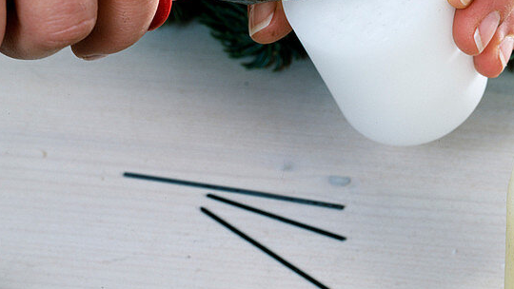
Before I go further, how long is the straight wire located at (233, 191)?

Approximately 8.5 cm.

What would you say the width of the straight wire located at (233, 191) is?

Approximately 0.2 cm.

